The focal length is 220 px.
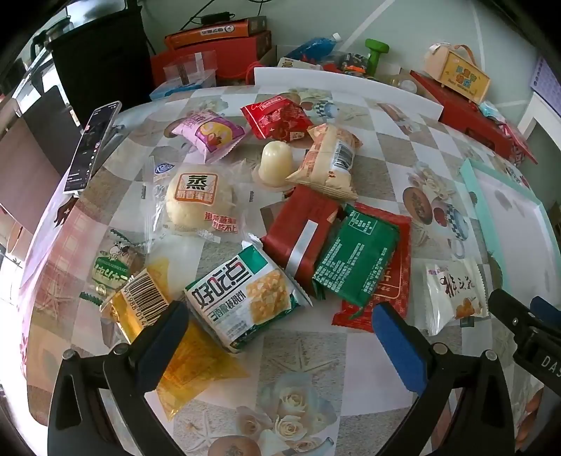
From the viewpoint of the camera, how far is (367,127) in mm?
264

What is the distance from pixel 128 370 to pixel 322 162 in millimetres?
193

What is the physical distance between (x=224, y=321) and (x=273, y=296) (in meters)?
0.035

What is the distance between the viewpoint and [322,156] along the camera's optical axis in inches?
7.00

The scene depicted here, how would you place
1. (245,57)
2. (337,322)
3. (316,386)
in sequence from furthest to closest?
(245,57) > (337,322) > (316,386)

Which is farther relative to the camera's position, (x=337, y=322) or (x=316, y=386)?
(x=337, y=322)

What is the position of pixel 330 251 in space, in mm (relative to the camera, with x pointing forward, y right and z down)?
(143, 34, 7)

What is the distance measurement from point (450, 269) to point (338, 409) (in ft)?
0.487

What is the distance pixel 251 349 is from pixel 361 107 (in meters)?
0.364

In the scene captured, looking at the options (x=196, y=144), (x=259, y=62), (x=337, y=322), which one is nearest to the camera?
(x=337, y=322)

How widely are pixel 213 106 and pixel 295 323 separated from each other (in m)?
0.324

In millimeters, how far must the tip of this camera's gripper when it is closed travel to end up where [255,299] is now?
15

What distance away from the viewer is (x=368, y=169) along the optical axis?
0.223 m

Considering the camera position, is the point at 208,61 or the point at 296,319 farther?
the point at 208,61

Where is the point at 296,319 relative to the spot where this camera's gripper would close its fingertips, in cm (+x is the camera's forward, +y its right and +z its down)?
(1.9, 1.3, 2.2)

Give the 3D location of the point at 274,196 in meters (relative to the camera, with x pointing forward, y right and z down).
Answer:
(0.200, -0.005, -0.042)

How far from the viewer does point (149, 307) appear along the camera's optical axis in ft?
0.357

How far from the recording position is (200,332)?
122 millimetres

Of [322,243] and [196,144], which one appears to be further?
[196,144]

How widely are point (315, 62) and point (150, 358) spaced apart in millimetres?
653

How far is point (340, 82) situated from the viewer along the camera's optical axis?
0.313 meters

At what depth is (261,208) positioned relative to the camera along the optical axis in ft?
0.635

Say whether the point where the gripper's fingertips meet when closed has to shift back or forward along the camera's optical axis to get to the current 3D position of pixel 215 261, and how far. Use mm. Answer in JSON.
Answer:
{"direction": "forward", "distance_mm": 39}

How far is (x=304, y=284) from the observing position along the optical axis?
5.82 inches

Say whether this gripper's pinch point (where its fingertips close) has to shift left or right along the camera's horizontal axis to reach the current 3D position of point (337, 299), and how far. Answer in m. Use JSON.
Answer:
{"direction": "right", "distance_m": 0.044}

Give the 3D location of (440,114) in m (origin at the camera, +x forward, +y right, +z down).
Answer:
(0.306, 0.348, -0.275)

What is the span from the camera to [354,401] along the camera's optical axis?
0.118m
